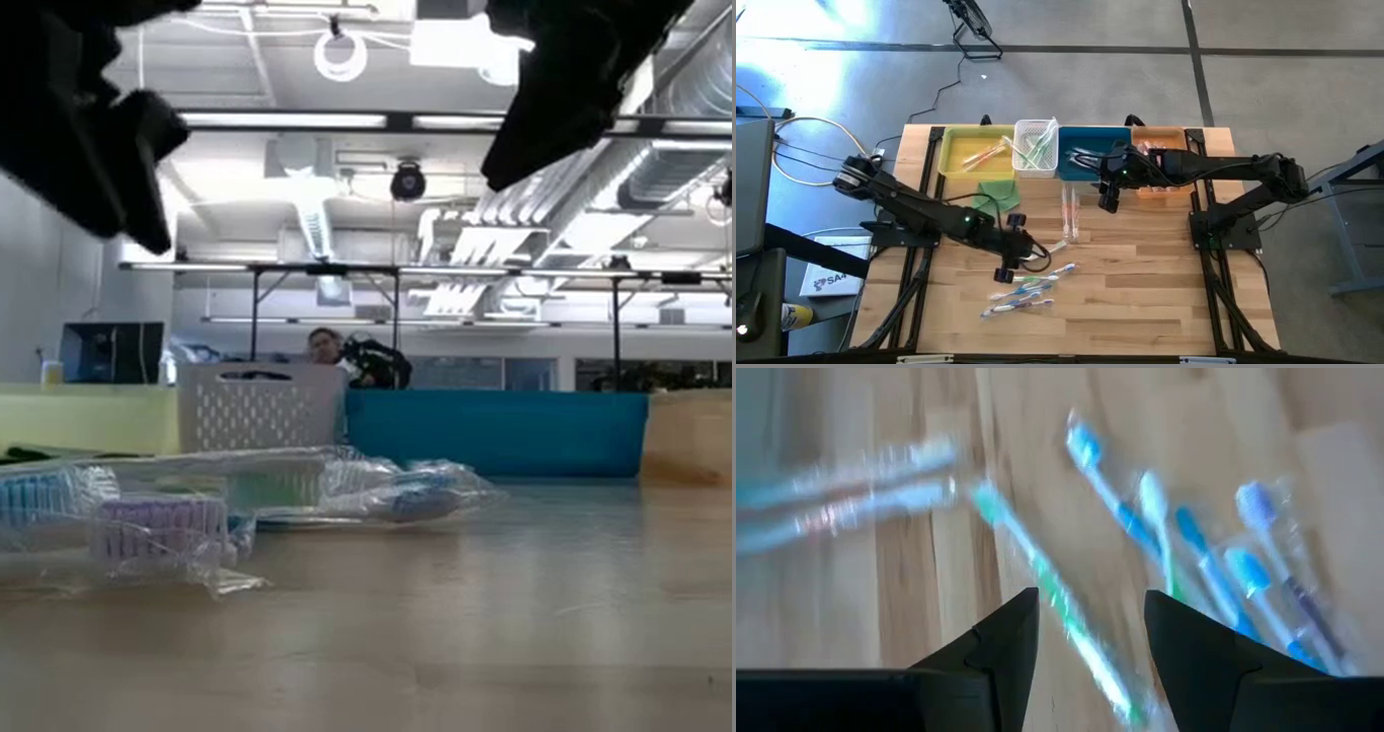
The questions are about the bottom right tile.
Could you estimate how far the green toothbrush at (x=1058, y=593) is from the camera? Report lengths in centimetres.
Depth: 21.7 centimetres.

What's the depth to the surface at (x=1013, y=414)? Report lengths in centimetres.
Somewhere near 25.2 centimetres.

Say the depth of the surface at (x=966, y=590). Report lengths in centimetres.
I'd say 22.3 centimetres.

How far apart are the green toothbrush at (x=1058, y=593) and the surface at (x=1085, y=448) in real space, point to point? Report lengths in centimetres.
The distance is about 10.1 centimetres.

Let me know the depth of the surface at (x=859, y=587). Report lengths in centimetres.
The depth is 23.0 centimetres.

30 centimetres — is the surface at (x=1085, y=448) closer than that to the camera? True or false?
true

